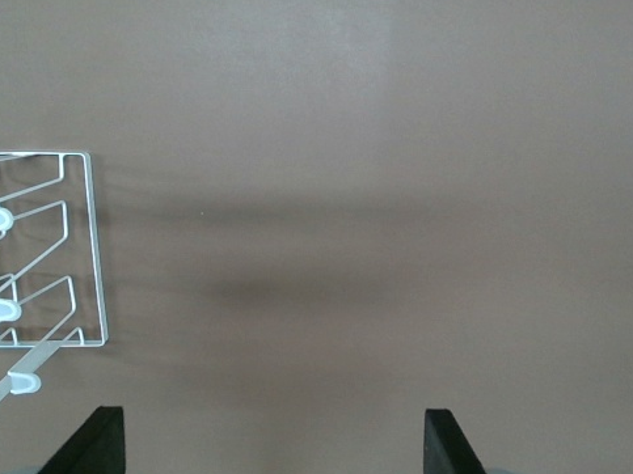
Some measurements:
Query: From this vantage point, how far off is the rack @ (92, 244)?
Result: 56.8 cm
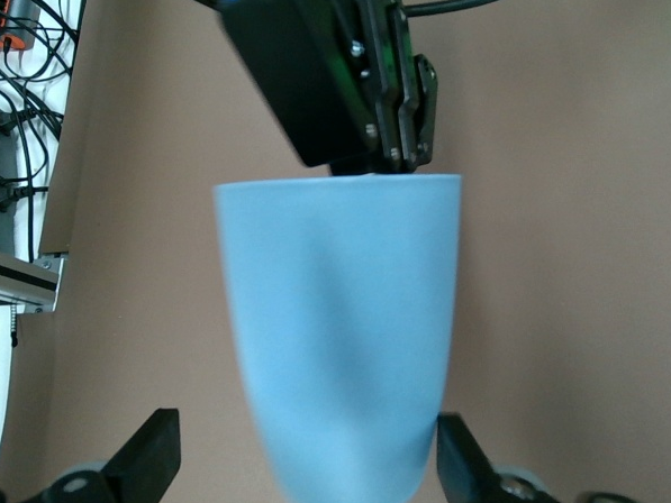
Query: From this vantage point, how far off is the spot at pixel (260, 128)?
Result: 57.3 cm
